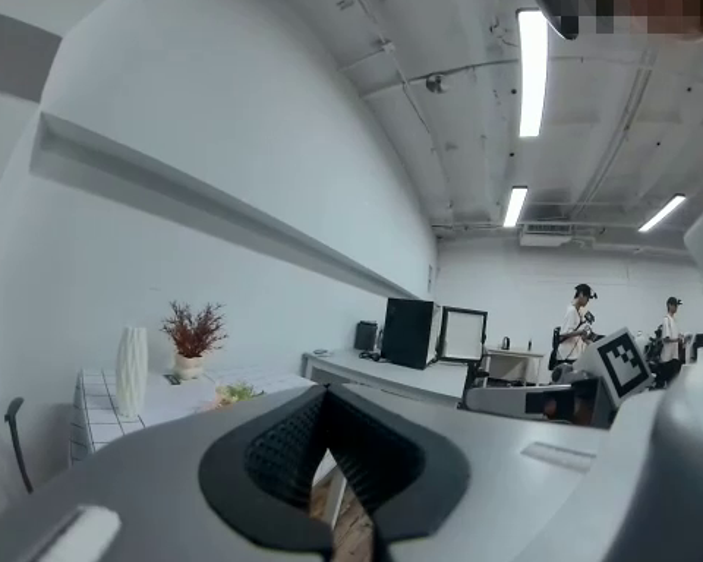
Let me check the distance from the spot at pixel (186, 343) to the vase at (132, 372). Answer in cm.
Roughly 31.2 cm in a straight line.
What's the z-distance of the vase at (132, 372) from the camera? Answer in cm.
31.5 cm or so.
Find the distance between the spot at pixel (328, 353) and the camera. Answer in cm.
I'd estimate 154.8 cm.
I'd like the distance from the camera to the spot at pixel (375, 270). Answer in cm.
It's 200.4 cm away.
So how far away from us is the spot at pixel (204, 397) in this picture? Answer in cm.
52.8 cm, roughly.
